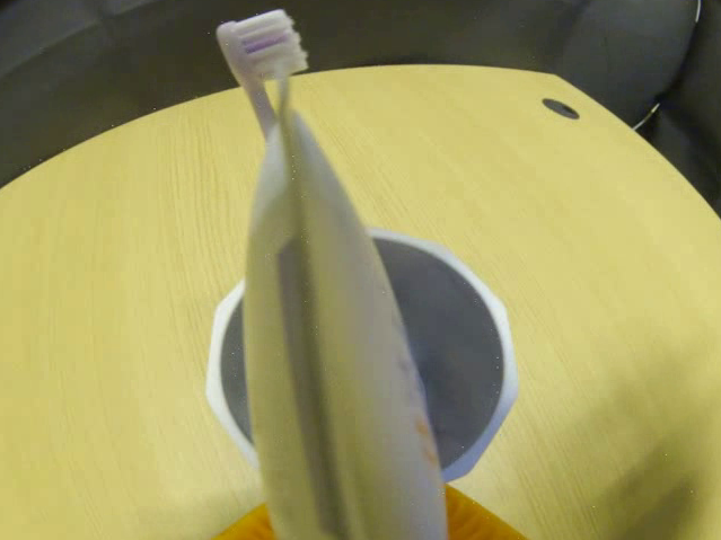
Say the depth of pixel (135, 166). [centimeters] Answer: I'd estimate 30.8cm.
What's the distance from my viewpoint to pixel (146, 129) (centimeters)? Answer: Estimated at 34.6cm.
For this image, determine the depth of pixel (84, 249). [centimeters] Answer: The depth is 25.4cm.
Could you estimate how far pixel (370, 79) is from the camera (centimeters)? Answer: It's about 39.1cm away.
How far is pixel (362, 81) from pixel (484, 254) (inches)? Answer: They're about 11.6in apart.
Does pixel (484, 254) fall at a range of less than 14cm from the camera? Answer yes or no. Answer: No.
